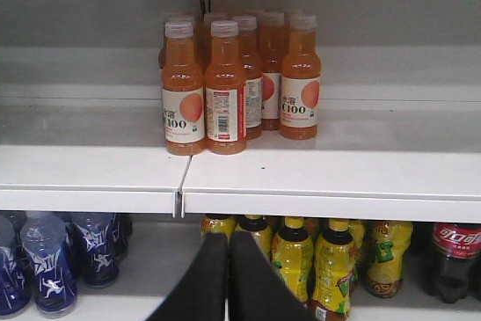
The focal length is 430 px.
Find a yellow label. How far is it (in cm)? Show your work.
Position in the image: (334, 258)
Edge pixels: (316, 273), (350, 276)
Size in pixels = sqrt((350 - 316)^2 + (276 - 273)^2) = 34 px
Actual size ≈ 5.3 cm
Distance = focal length * actual size / size in pixels = 430 * 5.3 / 34 = 67.0 cm
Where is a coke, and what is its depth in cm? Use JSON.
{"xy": [455, 247], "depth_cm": 73.2}
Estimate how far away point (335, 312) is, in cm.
71.3
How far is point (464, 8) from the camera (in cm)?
77.3
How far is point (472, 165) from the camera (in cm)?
63.1
